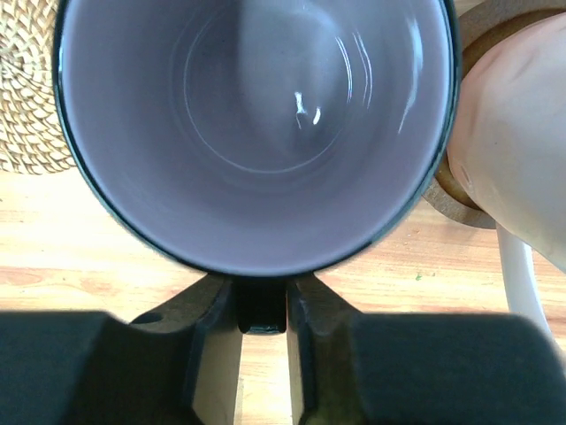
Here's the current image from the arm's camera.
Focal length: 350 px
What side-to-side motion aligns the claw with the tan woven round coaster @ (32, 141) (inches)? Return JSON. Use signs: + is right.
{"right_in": -4.5}
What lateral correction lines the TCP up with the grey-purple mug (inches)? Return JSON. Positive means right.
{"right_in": -0.1}
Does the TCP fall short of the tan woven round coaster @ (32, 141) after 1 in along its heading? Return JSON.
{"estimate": true}
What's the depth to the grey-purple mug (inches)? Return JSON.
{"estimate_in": 5.6}
